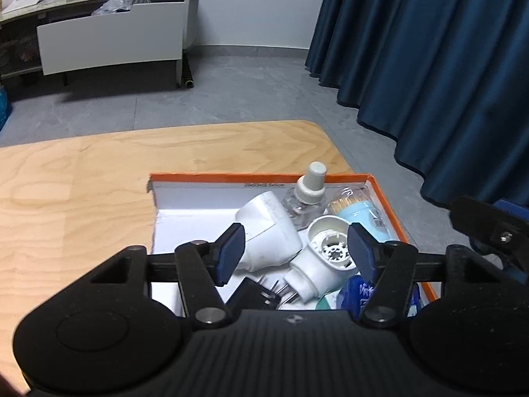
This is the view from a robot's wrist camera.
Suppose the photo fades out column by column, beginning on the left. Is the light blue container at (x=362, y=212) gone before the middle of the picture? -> no
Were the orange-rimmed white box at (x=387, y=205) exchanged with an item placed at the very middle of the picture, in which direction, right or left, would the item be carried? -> right
